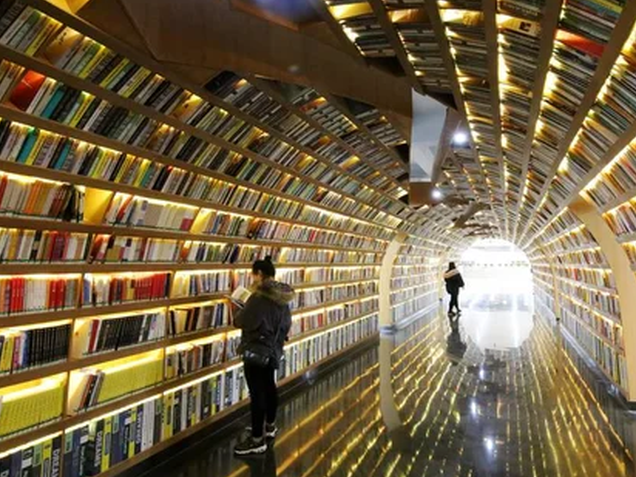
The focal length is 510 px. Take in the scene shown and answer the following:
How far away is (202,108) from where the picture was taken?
372 centimetres

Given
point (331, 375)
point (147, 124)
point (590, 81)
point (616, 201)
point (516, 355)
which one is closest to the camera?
point (590, 81)

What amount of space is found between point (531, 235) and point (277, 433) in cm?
1099

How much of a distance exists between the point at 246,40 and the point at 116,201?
4.80ft

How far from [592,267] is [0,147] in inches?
297

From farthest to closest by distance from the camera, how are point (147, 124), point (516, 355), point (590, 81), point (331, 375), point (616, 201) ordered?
point (516, 355) > point (331, 375) > point (616, 201) > point (147, 124) > point (590, 81)

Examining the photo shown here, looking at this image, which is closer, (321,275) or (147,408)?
(147,408)

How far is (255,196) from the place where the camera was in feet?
17.3

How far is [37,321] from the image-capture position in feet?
10.3

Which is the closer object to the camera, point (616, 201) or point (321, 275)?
point (616, 201)

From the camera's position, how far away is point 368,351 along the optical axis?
375 inches

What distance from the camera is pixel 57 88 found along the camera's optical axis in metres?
2.85

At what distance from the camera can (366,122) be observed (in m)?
4.84

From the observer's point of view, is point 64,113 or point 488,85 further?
point 488,85

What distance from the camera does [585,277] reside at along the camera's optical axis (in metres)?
8.20

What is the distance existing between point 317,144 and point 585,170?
8.46 ft

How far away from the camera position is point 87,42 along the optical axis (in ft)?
9.11

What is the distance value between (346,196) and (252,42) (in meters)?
4.36

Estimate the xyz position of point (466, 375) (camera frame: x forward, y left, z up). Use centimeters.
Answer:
(725, -214, -196)

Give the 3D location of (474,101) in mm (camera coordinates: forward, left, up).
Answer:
(4006, -1276, 1117)

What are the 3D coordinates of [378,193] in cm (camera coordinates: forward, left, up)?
(794, -97, 71)

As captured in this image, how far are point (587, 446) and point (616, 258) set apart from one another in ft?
7.47

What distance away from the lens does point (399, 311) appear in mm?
13009
